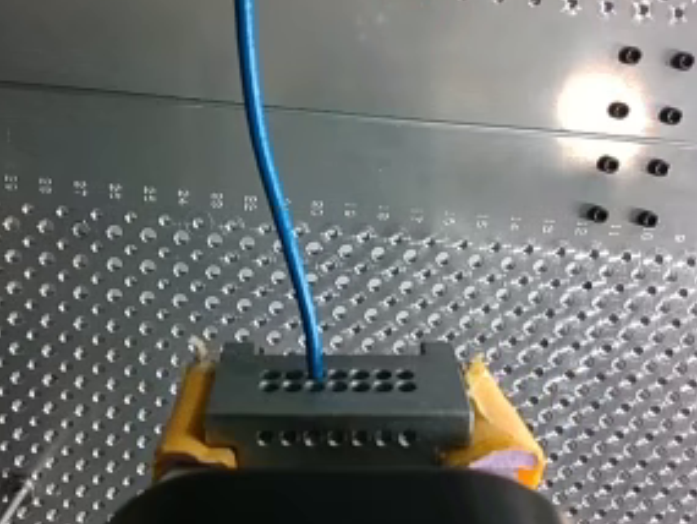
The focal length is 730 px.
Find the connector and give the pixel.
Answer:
(338, 395)

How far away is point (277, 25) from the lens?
41.0cm

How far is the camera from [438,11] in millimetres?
412

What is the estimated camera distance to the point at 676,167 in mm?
442

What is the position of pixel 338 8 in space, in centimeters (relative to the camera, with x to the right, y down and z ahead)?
(-0.6, -13.9, 40.9)

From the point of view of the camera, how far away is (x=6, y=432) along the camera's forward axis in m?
0.472

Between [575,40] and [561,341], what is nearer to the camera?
[575,40]

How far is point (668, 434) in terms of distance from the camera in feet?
1.613

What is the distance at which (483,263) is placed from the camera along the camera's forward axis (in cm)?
45.3

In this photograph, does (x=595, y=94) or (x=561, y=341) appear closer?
(x=595, y=94)

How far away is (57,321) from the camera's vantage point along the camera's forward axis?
0.452 meters

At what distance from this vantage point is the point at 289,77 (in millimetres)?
418

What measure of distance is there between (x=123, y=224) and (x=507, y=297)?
0.239 m

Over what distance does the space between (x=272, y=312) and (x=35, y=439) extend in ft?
0.589

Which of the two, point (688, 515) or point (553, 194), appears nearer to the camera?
point (553, 194)

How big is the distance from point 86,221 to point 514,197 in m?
0.255

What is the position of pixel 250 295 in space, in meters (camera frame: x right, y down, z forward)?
(-0.061, 0.020, 0.453)

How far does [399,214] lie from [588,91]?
12.6 cm
